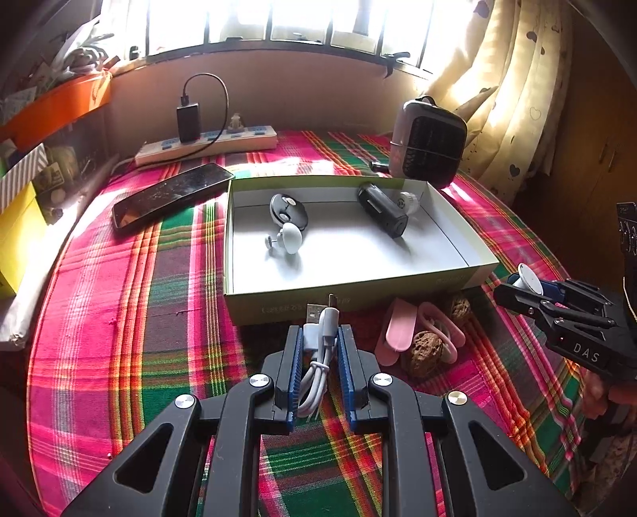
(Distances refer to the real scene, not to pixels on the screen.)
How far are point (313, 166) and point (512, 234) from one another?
34.4cm

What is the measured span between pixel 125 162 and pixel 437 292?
1.717 feet

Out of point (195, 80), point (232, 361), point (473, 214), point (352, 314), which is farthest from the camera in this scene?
point (195, 80)

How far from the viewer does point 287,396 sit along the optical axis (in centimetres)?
7.2

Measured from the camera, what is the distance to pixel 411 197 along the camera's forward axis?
26.0 centimetres

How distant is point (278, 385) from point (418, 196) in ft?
0.971

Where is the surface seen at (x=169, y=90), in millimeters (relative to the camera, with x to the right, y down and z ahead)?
(-322, -389, 347)

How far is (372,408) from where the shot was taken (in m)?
0.069

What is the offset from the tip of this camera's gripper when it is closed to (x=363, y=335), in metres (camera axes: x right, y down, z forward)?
(0.031, 0.012, 0.037)

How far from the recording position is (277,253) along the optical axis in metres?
0.208

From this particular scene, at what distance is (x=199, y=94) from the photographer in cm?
38.3

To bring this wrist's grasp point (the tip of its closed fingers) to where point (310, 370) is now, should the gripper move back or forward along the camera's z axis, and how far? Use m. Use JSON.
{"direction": "back", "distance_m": 0.024}

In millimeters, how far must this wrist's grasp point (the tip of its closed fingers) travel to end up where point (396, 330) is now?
52

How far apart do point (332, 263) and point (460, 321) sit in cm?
11.6

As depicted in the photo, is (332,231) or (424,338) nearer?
(424,338)

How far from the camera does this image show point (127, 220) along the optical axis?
0.205 meters

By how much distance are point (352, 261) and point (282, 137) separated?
0.359 m

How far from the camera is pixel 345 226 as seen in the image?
24.6cm

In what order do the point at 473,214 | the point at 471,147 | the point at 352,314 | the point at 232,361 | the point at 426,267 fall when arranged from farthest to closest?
1. the point at 471,147
2. the point at 473,214
3. the point at 426,267
4. the point at 352,314
5. the point at 232,361

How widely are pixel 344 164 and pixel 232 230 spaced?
237mm

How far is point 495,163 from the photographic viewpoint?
63.2 cm

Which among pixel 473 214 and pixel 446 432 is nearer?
pixel 446 432

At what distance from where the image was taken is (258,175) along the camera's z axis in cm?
30.2

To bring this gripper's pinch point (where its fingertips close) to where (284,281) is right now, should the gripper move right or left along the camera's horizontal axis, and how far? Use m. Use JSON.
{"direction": "left", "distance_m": 0.027}

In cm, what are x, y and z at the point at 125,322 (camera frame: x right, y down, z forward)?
(-15.0, 4.0, 14.4)

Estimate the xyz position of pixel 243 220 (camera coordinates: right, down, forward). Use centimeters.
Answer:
(-7.5, -4.9, 23.2)
